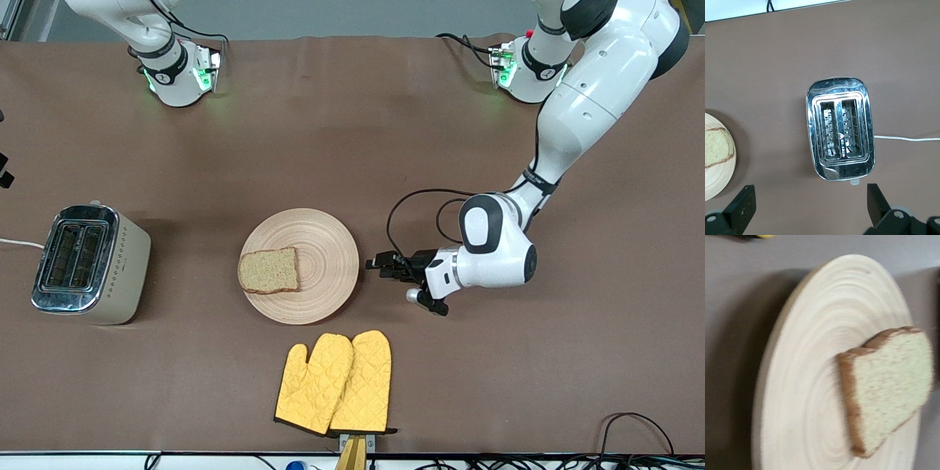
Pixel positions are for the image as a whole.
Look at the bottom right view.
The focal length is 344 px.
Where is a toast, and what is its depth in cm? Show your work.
Location: (887, 390)
Edges: (879, 332), (896, 429)
Size in the image = sqrt((896 - 879)**2 + (429 - 332)**2) = 98 px
Actual size ~ 11.1 cm
Distance = focal length * actual size / size in the image = 344 * 11.1 / 98 = 39.0 cm
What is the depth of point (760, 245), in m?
0.26
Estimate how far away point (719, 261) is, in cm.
22.6
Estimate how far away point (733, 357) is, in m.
0.24
